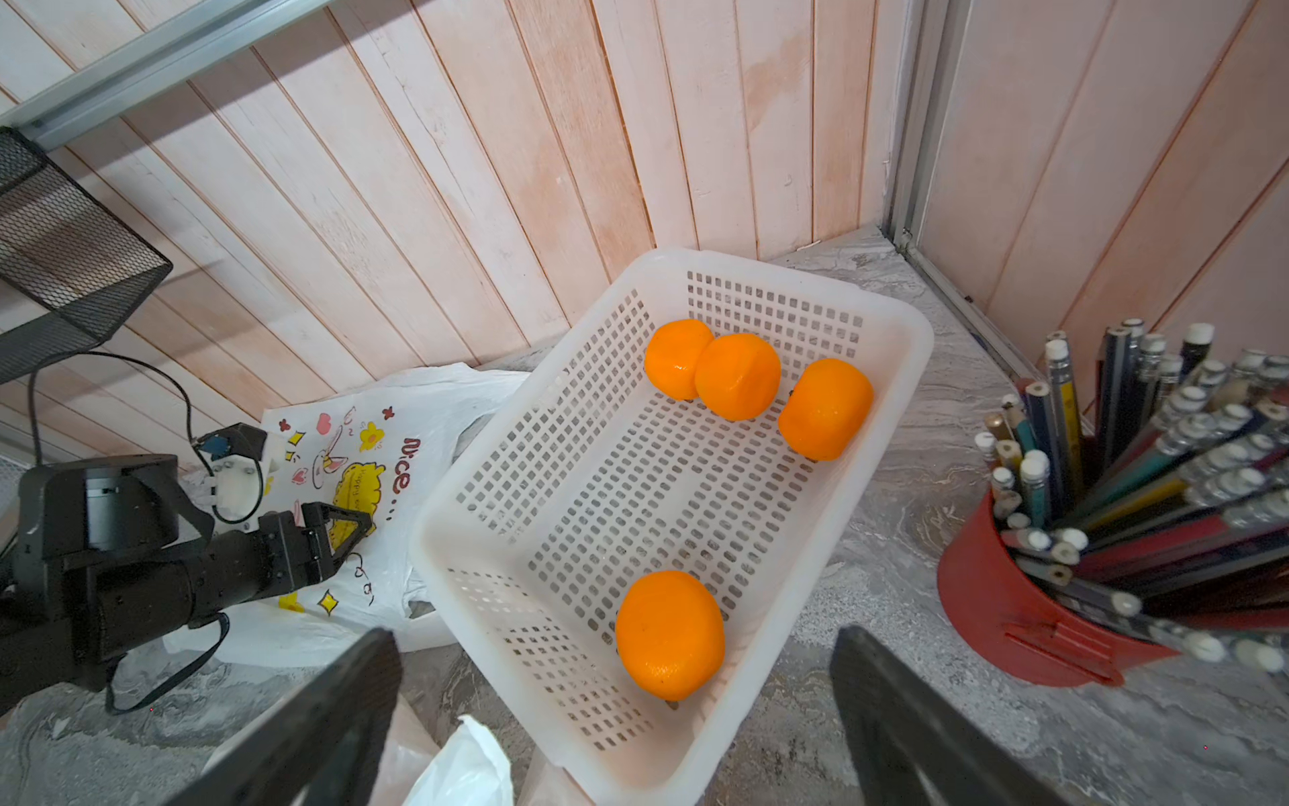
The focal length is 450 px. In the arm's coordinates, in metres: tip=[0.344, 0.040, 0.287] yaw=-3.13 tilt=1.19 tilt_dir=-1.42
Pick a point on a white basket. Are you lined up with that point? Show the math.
White basket: at (906, 334)
Going straight down, the gripper lands at: (735, 740)
Offset right in the image ≈ 0.151 m
Offset up in the image ≈ 0.211 m
Image right, in the arm's axes = (cos(yaw), sin(yaw)) = (cos(-3.13), sin(-3.13)) = (-1.000, -0.012)
Image up, in the arm's axes = (-sin(yaw), cos(yaw)) = (0.012, -1.000)
Move = offset right · image right + offset up · image up = 0.151 · (-1.000, -0.012) + 0.211 · (0.012, -1.000) = (-0.148, -0.213) m
Target = tip + move = (0.344, 0.040) + (-0.148, -0.213) = (0.196, -0.173) m
Distance to move = √((-0.148)² + (-0.213)²) = 0.259 m
Lined up (within 0.02 m)? 0.259 ≥ 0.02, so no
